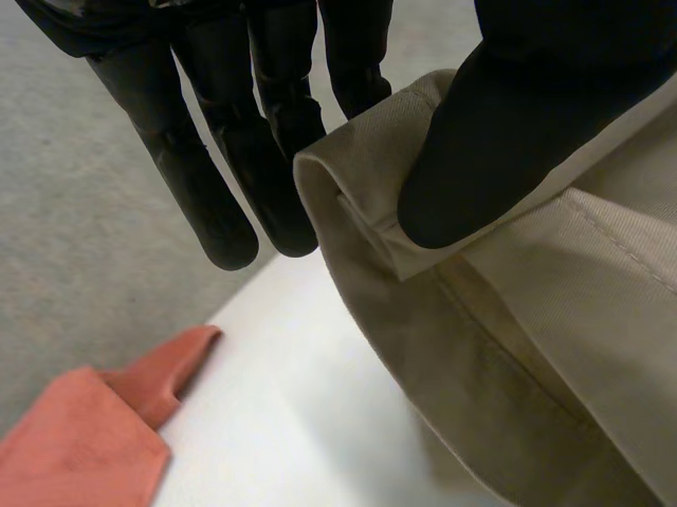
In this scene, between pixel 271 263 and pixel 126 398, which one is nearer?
pixel 126 398

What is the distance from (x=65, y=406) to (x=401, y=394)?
1.284 ft

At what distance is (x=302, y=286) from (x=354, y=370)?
20.0 centimetres

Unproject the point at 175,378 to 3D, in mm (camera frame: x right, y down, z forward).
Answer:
(-177, 132, 446)

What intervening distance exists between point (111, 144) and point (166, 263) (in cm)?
17.7

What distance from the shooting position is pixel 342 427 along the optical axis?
272 mm

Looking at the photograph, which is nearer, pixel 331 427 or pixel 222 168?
pixel 331 427

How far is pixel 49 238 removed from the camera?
0.53m

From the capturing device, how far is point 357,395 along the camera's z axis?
0.29m

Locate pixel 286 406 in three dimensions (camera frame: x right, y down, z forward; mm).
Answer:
(-42, 119, 329)

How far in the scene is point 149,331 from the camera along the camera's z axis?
0.60 metres

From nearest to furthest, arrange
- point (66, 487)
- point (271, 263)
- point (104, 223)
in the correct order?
1. point (66, 487)
2. point (104, 223)
3. point (271, 263)

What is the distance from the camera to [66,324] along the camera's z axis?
55.3cm

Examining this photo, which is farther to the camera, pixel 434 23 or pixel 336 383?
pixel 434 23

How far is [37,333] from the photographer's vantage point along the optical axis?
540mm

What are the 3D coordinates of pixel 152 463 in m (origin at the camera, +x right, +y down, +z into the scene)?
(-0.168, 0.187, 0.371)

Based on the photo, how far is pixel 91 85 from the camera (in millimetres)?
538

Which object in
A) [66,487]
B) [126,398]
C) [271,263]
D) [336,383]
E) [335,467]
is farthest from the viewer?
[271,263]

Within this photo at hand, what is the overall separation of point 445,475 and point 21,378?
57.6 centimetres

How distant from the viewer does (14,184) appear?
51.2 cm

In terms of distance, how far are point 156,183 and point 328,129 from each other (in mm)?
285

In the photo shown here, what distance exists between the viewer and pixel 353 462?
0.24 meters

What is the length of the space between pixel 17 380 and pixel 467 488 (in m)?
0.59
